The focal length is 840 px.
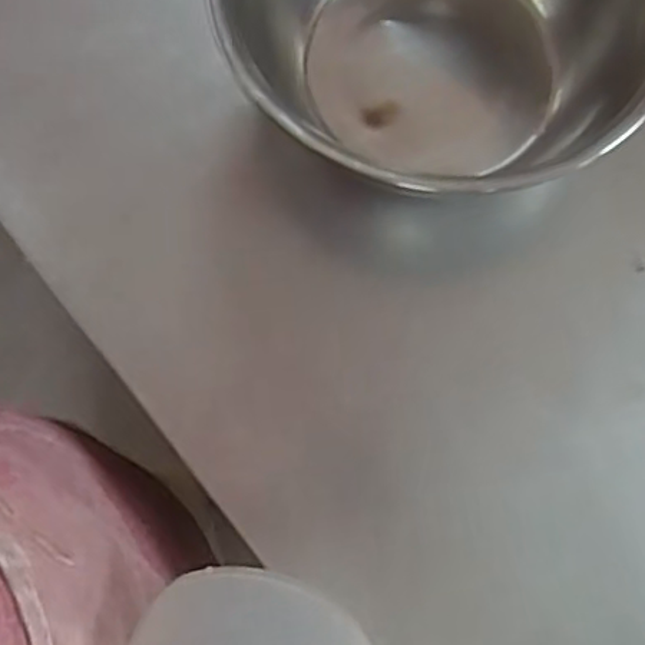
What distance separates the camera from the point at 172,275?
52.1cm

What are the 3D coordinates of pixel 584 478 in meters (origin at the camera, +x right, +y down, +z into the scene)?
(0.146, 0.085, 0.482)

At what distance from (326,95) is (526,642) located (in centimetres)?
33.7

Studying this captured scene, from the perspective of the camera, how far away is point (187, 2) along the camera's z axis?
54.1 cm

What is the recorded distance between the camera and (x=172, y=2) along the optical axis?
0.541 meters

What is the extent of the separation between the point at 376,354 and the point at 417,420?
46 mm

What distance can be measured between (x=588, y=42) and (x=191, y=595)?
315mm

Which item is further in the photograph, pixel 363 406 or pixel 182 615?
pixel 363 406

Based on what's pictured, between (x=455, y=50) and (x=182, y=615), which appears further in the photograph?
(x=455, y=50)

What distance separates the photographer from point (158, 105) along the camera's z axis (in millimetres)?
532

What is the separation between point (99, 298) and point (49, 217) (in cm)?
6.1

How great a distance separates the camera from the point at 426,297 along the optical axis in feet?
1.713

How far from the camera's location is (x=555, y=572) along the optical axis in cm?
47.3

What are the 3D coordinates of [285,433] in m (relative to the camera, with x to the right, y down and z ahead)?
(-0.021, 0.063, 0.502)

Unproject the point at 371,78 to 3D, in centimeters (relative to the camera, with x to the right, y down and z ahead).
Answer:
(3.2, -15.8, 52.7)

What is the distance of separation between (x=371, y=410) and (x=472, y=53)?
9.21 inches

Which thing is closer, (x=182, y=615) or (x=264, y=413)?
(x=182, y=615)

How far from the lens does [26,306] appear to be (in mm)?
1254

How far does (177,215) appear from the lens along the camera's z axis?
1.722 ft

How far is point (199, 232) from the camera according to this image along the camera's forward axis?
52.6 centimetres

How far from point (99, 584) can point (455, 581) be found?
0.614ft
